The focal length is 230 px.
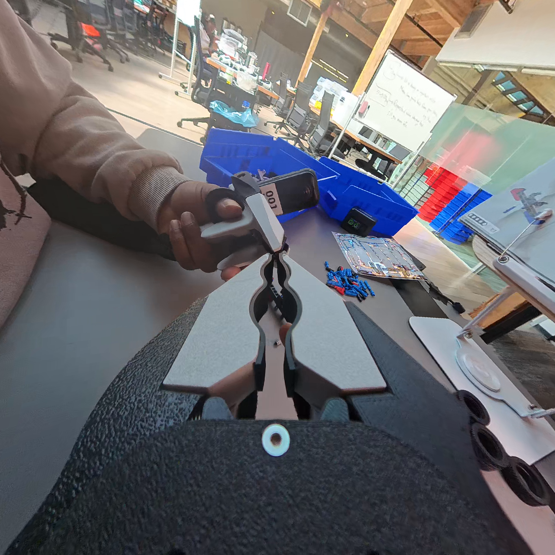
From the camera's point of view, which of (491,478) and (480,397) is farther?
(480,397)

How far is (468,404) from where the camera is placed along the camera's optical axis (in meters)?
0.32

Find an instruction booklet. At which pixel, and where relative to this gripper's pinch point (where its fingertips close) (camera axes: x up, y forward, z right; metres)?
[525, 216], offset (0.077, 0.195, 0.371)

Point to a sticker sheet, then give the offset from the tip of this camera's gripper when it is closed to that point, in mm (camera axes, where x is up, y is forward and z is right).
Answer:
[378, 258], offset (30, 389, 235)

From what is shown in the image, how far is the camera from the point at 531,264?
31.4 cm

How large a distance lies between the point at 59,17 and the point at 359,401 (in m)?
6.34

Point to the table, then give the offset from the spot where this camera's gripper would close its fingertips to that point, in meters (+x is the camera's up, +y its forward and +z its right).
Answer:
[90, 300], offset (-0.037, 0.073, -0.182)

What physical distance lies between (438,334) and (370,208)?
0.38 metres

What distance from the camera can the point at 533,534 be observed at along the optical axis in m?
0.23

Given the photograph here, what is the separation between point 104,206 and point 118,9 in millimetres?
5726

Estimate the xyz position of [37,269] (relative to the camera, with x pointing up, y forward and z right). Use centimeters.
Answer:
(0.8, 22.8, -23.5)

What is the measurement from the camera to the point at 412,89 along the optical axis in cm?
245.7

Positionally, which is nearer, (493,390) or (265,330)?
(265,330)

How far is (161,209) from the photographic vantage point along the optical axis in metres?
0.26

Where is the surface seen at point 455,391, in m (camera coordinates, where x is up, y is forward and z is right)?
(-0.154, 0.315, 0.241)

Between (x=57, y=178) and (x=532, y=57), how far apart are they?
5818mm

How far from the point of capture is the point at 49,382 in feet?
0.56

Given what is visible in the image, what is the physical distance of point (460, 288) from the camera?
9.036ft

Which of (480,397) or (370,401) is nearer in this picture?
(370,401)

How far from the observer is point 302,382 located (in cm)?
7.2
